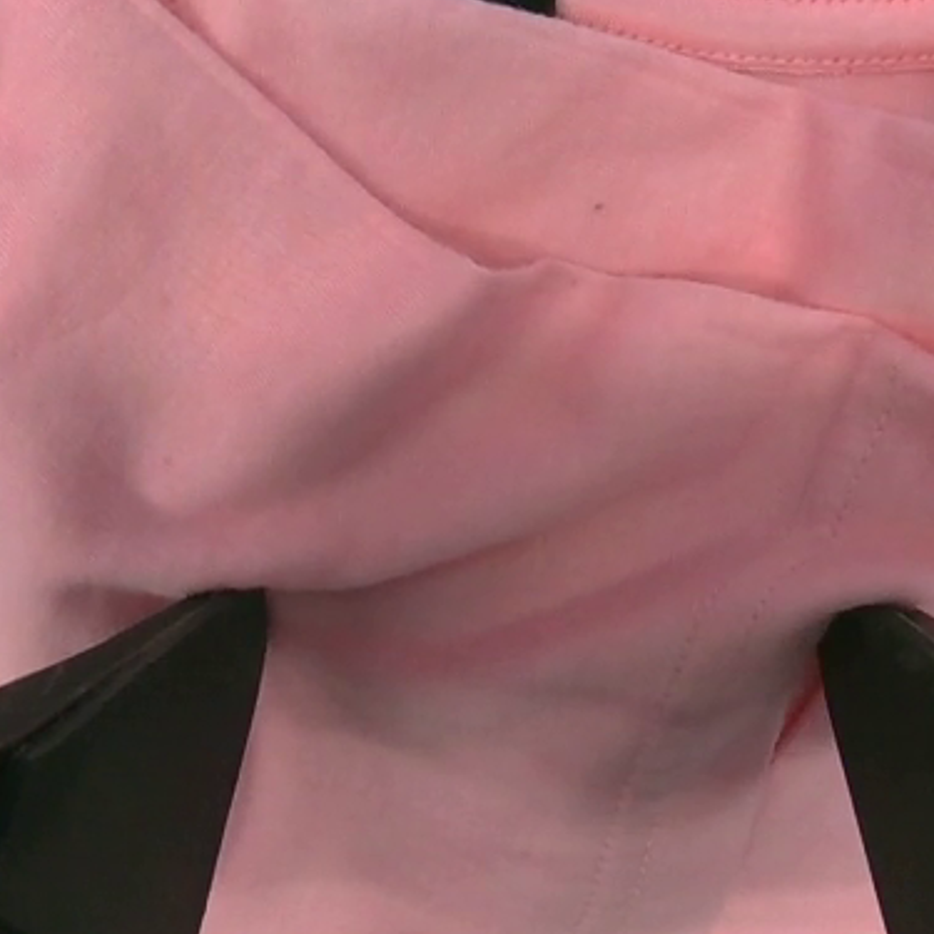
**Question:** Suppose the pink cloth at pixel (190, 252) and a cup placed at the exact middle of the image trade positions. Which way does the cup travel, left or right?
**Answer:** left

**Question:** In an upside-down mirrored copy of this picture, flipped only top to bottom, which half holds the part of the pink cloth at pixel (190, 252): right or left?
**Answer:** left

